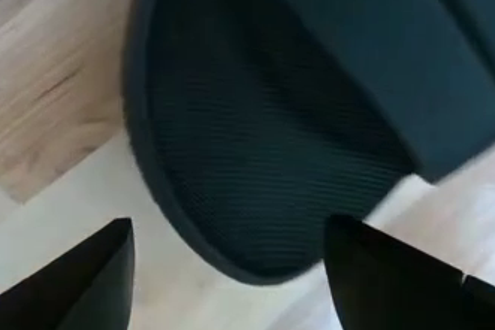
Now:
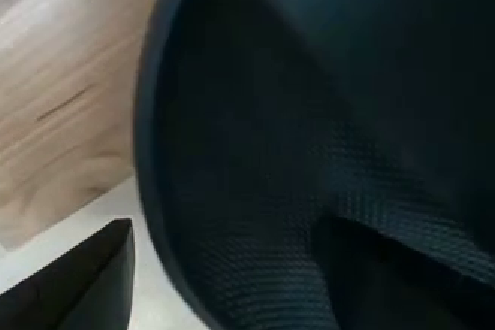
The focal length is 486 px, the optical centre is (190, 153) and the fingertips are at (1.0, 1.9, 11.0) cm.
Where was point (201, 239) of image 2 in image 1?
[189, 175]
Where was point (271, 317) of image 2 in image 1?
[246, 232]
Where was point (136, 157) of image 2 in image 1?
[124, 112]
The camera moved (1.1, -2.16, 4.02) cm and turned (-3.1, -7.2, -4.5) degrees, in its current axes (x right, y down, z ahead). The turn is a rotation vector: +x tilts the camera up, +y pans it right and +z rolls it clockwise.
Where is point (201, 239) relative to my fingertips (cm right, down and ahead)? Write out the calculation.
In image 1: (189, 175)
Lens distortion: small
With the camera's turn undone = (189, 175) rotated by (3.1, 7.2, 4.5) degrees = (250, 151)
Shift in y = 151 - 239 = -88 px
Pixels from centre = 151 - 153 = -2 px
Depth = (focal length * move down - pixels from centre * move ahead) / shift = (486 * (-2.16) - (-2) * 4.02) / (-88) = (-1049.76 - (-8.04)) / (-88) = -1041.72 / (-88) = 11.8 cm
Right of the camera = (x - centre x) * depth / focal length = (201 - 190) * 11.8 / 486 = 0.3 cm
Down from the camera = (y - centre y) * depth / focal length = (239 - 153) * 11.8 / 486 = 2.1 cm
Offset = (right, down, depth) - fingertips = (0.3, 2.1, 11.8) - (1.0, 1.9, 11.0) = (-0.7, 0.2, 0.8) cm
Is that point where the fingertips would close? maybe
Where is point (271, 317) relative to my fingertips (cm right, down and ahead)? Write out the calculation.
In image 1: (246, 232)
Lens distortion: small
With the camera's turn undone = (246, 232) rotated by (3.1, 7.2, 4.5) degrees = (303, 213)
Shift in y = 213 - 317 = -104 px
Pixels from centre = 213 - 153 = 60 px
Depth = (focal length * move down - pixels from centre * move ahead) / shift = (486 * (-2.16) - 60 * 4.02) / (-104) = (-1049.76 - 241.2) / (-104) = -1290.96 / (-104) = 12.4 cm
Right of the camera = (x - centre x) * depth / focal length = (271 - 190) * 12.4 / 486 = 2.1 cm
Down from the camera = (y - centre y) * depth / focal length = (317 - 153) * 12.4 / 486 = 4.2 cm
Offset = (right, down, depth) - fingertips = (2.1, 4.2, 12.4) - (1.0, 1.9, 11.0) = (1.1, 2.3, 1.4) cm
Is that point where the fingertips would close? no
